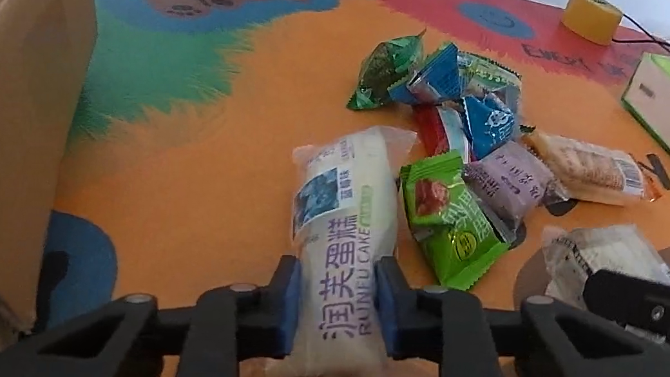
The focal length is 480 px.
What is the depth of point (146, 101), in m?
0.27
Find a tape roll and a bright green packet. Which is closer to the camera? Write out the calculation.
Tape roll: at (590, 15), depth ≈ 56.0 cm
Bright green packet: at (454, 233), depth ≈ 20.6 cm
Comparison: 20.6 < 56.0
Closer: bright green packet
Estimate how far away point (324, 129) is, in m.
0.28
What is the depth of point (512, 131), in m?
0.28
